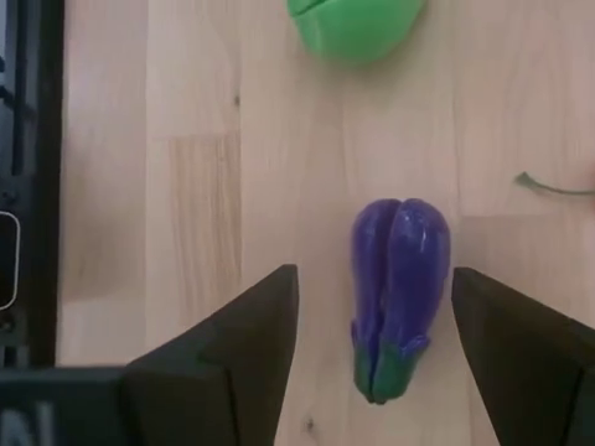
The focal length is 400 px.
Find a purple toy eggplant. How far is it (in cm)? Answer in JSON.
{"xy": [401, 231], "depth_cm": 13.4}
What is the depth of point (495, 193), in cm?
16.4
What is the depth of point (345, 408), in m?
0.166
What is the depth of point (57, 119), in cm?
19.9
